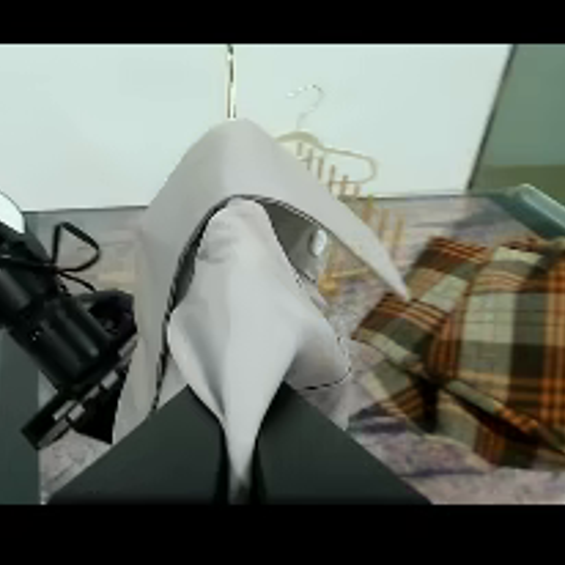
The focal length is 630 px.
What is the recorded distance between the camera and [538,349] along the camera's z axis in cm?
68.2

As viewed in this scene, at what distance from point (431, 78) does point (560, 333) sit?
576 mm

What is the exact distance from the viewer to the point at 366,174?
1162mm

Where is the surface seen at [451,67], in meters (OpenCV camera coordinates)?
(0.281, -0.360, 1.098)

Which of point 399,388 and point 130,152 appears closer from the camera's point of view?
point 399,388

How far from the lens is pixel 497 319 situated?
27.84 inches

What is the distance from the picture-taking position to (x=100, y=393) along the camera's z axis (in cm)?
47.8

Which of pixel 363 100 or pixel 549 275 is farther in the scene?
pixel 363 100

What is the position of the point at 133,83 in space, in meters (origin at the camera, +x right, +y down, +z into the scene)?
(-0.223, -0.297, 0.936)

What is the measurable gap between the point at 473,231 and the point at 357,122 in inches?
10.75

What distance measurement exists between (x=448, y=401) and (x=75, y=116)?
66.5 centimetres

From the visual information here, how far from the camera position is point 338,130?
1096 mm

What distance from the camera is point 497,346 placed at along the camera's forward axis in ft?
2.28

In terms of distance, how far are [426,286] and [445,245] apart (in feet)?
0.27

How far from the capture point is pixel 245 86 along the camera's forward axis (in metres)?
1.00

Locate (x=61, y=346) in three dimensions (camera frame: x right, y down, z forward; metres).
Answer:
(-0.169, 0.049, 0.470)

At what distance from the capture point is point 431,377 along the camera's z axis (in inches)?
27.44

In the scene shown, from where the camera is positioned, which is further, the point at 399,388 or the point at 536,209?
the point at 536,209

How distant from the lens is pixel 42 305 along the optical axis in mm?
471

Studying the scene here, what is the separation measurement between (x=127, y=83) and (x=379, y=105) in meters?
0.43

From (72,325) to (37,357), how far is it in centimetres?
3.8
